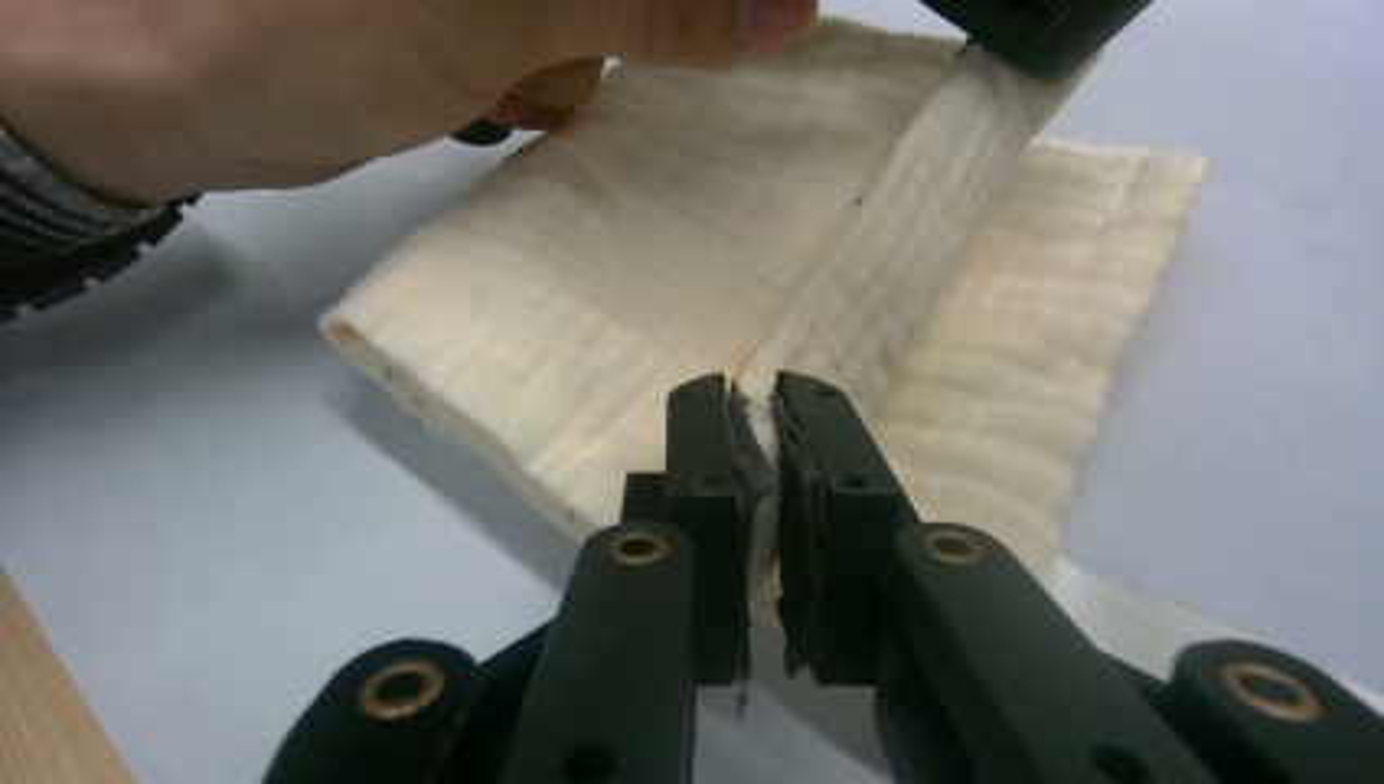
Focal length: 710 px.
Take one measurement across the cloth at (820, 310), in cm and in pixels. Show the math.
Physical span: about 14.5 cm
Edges: (486, 179), (1097, 419)
Apparent span = sqrt((1097 - 486)^2 + (419 - 179)^2) = 656 px
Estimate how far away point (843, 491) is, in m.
0.073
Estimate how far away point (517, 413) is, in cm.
12.7
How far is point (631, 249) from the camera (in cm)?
15.5
